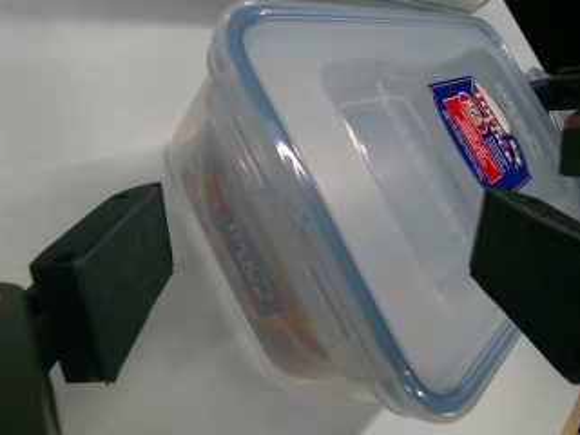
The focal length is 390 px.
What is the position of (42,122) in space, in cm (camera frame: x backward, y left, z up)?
(-13.4, 8.4, 3.2)

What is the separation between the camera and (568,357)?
0.073 metres

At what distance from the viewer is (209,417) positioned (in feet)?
0.421

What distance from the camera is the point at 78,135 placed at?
0.139 m

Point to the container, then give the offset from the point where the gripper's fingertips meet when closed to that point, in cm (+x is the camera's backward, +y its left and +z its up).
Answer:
(347, 171), offset (-0.5, -1.0, 0.9)

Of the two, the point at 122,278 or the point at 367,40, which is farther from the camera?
the point at 367,40

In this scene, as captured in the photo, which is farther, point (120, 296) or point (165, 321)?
point (165, 321)

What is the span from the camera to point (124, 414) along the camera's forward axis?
11.6cm

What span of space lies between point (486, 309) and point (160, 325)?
10.3cm

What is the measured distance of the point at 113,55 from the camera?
0.159m

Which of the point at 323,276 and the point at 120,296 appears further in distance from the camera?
the point at 323,276

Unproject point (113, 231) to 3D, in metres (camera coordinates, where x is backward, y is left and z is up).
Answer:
(-0.076, 0.034, -0.003)

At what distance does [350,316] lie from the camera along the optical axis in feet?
0.322

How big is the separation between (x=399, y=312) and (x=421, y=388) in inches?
0.75

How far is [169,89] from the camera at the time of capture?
0.551 feet

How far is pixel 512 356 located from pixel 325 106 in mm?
206

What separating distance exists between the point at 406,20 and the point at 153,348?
0.527 ft

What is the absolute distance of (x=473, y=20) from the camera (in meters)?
0.207
